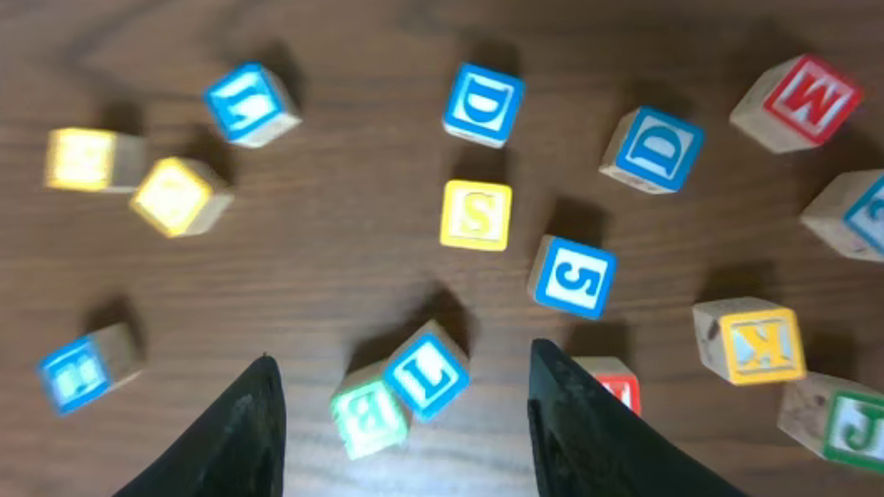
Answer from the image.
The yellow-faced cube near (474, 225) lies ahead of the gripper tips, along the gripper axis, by 15.1 cm.
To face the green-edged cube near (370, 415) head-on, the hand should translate 0.9 cm to the left and 12.8 cm down.
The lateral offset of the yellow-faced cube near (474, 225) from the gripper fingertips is 3.8 cm to the right.
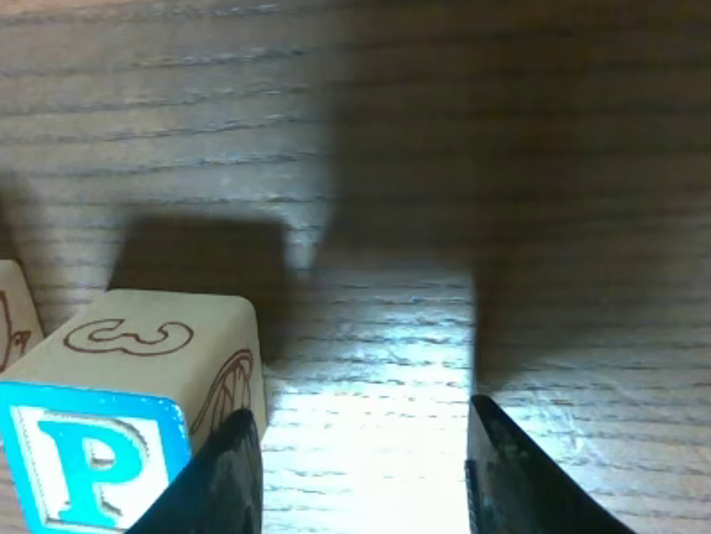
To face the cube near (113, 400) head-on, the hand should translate 3.2 cm to the left and 1.8 cm up.
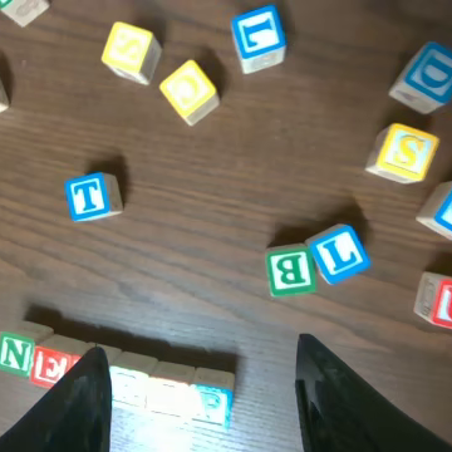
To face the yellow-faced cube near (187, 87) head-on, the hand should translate 0.3 cm to the left and 4.0 cm up.
